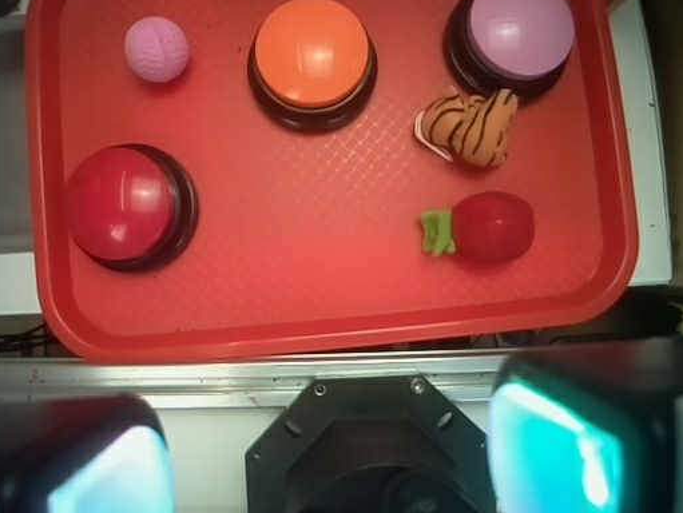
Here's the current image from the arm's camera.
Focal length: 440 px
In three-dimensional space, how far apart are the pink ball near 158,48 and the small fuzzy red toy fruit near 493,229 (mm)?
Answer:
238mm
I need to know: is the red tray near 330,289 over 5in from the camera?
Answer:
yep
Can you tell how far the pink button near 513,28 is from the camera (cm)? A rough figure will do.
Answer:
28cm
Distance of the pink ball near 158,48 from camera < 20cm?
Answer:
nope
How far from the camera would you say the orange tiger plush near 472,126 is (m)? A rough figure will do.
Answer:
0.27m
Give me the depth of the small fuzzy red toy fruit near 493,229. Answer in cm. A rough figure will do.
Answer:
27cm
